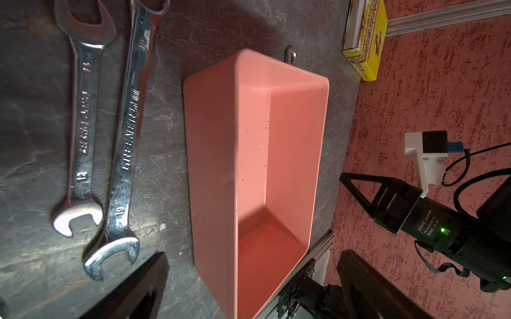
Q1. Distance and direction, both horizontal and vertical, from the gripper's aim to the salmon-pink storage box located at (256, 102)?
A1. Lining up the fingers on the salmon-pink storage box located at (256, 102) means moving them 0.2 inches to the right and 1.5 inches up.

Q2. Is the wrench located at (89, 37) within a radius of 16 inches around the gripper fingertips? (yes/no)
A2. yes

